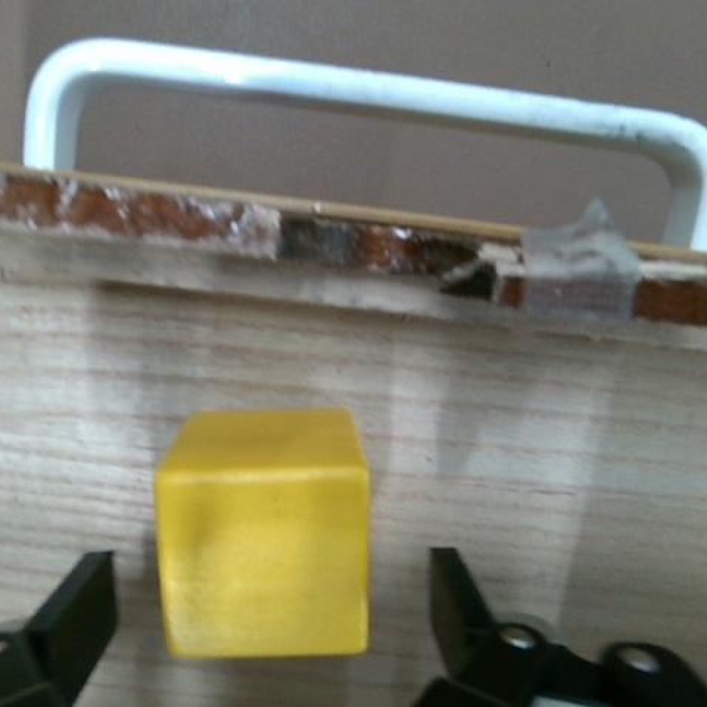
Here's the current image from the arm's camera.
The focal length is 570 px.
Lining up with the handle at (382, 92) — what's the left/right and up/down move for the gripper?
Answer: In the wrist camera view, aligning the jaws with the handle at (382, 92) takes a move of 2.6 centimetres to the right and 12.2 centimetres up.
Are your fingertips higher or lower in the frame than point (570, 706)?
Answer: The fingertips are higher in the frame.
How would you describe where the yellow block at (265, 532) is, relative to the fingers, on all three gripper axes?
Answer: Reaching the yellow block at (265, 532) means the fingers travel 0.0 centimetres to the left, 2.2 centimetres up and 2.9 centimetres back.
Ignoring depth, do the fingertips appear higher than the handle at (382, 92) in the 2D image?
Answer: No.
